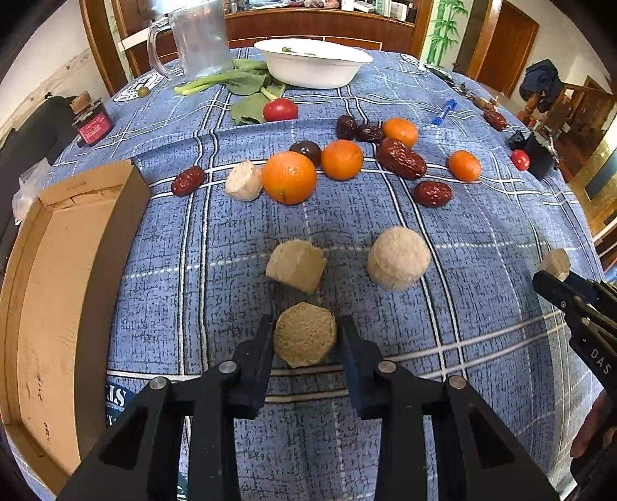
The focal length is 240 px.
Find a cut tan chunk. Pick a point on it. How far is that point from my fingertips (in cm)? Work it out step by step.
Where the fingertips would meet: at (307, 321), depth ≈ 13.1 cm
Cut tan chunk: at (295, 264), depth ≈ 11.7 cm
Forward = object depth - fingertip depth = 11.7 - 13.1 = -1.4 cm
Right of the fingertips ≈ -0.6 cm
Down from the fingertips ≈ -3.2 cm
Straight-line distance = √(forward² + right² + down²) = √((-1.4)² + (-0.6)² + (-3.2)²) = 3.5 cm
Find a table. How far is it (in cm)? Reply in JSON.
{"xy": [482, 239], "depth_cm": 15.7}
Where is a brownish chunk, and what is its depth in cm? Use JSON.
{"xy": [305, 333], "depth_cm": 10.4}
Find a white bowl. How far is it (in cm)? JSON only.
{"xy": [312, 64], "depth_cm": 19.4}
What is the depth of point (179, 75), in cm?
24.8
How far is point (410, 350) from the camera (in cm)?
12.2
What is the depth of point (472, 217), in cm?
16.3
